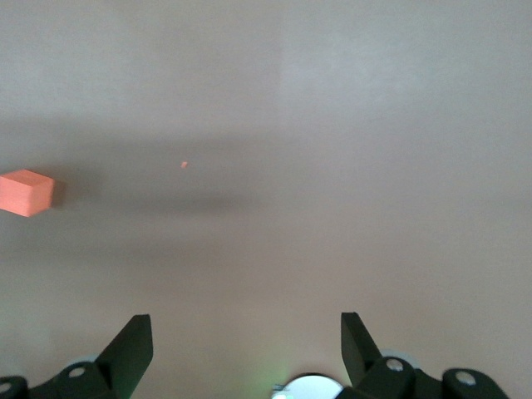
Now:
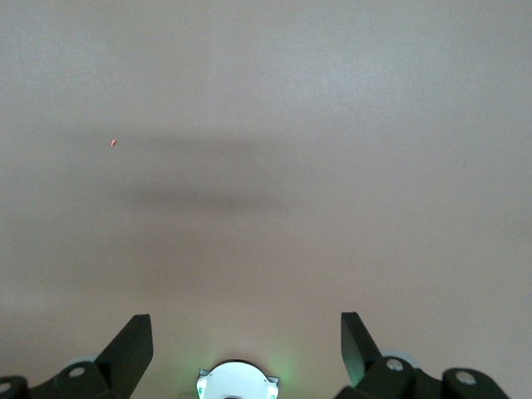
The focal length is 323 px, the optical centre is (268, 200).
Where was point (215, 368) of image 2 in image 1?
[291, 383]
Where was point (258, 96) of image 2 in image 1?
[329, 108]
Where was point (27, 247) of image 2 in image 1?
[100, 273]
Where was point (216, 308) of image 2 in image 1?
[289, 323]
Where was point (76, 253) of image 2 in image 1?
[147, 276]
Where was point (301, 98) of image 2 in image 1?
[374, 107]
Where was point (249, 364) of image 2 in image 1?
[325, 377]
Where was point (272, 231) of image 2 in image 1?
[346, 242]
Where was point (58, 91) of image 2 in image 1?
[128, 119]
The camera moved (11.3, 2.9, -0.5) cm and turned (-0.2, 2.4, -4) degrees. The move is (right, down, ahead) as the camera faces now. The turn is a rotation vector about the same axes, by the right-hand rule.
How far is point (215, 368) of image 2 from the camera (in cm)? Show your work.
In image 1: (291, 383)
Lens distortion: small
With the camera's turn undone = (291, 383) rotated by (0.2, -2.4, 4) degrees = (265, 382)
Parallax in x = 265 - 215 = 50 px
Pixels from centre = 265 - 268 = -3 px
Depth = (focal length * move right - pixels from centre * move ahead) / parallax = (323 * 11.3 - (-3) * (-0.5)) / 50 = (3649.9 - 1.5) / 50 = 3648.4 / 50 = 73.0 cm
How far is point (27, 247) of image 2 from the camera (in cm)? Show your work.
In image 1: (100, 273)
Lens distortion: small
With the camera's turn undone = (100, 273) rotated by (0.2, -2.4, 4) degrees = (78, 261)
Parallax in x = 78 - 27 = 51 px
Pixels from centre = 78 - 268 = -190 px
Depth = (focal length * move right - pixels from centre * move ahead) / parallax = (323 * 11.3 - (-190) * (-0.5)) / 51 = (3649.9 - 95) / 51 = 3554.9 / 51 = 69.7 cm
